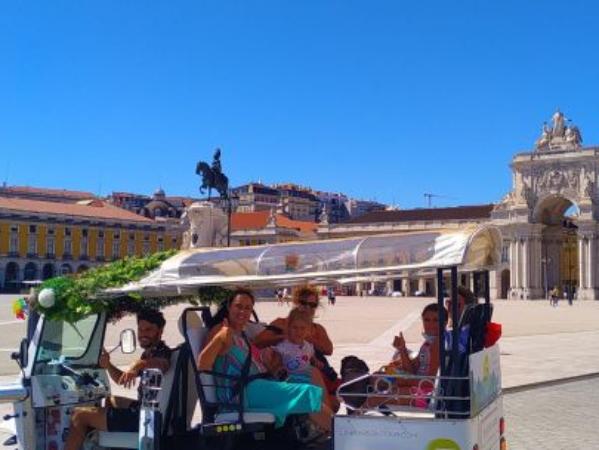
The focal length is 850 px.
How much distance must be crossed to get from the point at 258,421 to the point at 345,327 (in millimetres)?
26374

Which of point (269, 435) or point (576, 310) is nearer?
point (269, 435)

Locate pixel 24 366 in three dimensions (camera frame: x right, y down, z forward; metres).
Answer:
(-2.13, 1.10, 6.81)

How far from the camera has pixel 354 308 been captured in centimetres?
5599

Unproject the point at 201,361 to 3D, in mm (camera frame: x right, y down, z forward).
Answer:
(-657, 931, 5864)

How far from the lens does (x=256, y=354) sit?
624cm

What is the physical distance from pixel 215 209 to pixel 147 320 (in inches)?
1842

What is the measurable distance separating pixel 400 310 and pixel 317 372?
152 feet

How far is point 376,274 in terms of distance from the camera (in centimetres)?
558

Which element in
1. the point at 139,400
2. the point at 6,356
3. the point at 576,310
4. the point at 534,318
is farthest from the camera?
the point at 576,310

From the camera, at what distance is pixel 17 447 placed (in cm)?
691

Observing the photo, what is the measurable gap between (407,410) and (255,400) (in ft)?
3.38

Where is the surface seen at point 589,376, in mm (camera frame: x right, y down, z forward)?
(5846, 3067, 16919)

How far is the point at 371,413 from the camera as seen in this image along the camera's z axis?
17.9ft

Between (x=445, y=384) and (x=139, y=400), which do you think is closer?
(x=445, y=384)

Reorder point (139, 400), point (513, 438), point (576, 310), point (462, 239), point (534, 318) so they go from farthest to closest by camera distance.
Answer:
point (576, 310) → point (534, 318) → point (513, 438) → point (139, 400) → point (462, 239)

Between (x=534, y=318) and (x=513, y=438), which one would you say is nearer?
(x=513, y=438)

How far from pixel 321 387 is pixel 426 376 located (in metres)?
0.84

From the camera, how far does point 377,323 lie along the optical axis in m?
35.3

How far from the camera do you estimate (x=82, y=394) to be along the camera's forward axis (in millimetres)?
7004

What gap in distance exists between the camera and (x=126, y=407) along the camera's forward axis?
23.0 feet

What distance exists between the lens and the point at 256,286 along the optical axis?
6264mm

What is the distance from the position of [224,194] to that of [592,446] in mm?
42281
